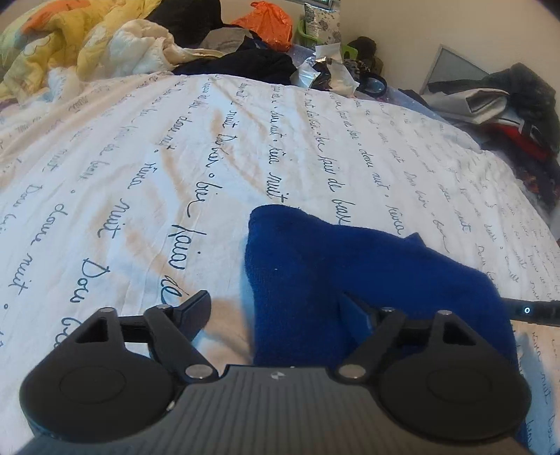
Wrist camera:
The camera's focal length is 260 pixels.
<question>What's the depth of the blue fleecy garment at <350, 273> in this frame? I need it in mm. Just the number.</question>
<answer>161</answer>
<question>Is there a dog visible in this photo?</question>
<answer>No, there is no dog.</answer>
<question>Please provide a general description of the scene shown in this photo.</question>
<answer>A dark blue garment lies on a white patterned cover, with black gripper fingers visible at the lower edge of the photo. In the background there is a cluttered collection of items, including yellow fabric, dark cloth and an orange bag-like item.</answer>
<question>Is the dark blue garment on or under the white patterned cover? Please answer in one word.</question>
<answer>On</answer>
